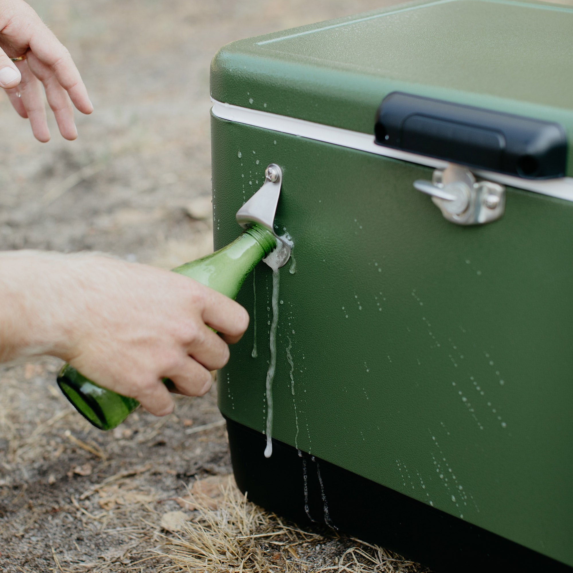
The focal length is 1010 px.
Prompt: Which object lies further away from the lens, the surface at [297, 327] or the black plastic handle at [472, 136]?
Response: surface at [297, 327]

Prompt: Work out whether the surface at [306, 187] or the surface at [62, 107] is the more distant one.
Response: surface at [62, 107]

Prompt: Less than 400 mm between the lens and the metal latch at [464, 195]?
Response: no

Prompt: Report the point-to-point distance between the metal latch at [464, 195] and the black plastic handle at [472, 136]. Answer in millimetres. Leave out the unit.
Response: 45

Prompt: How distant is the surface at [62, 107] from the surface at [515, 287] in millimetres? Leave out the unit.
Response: 557

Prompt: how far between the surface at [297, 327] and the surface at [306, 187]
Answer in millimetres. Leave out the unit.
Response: 128

